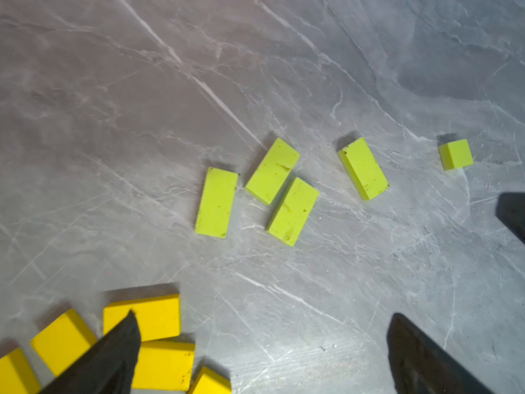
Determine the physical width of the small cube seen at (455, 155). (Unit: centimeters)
about 3.4 centimeters

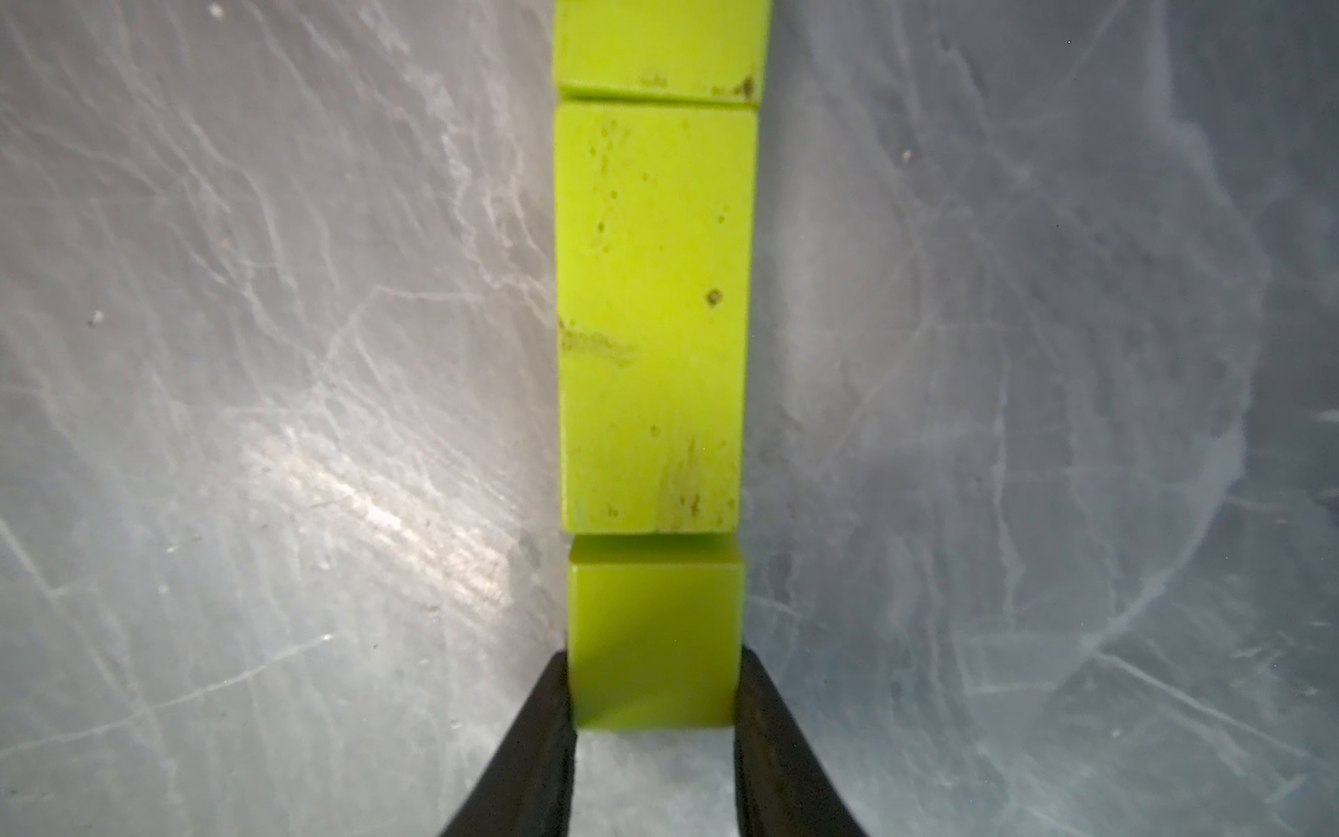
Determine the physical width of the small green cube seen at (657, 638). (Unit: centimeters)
about 3.0 centimeters

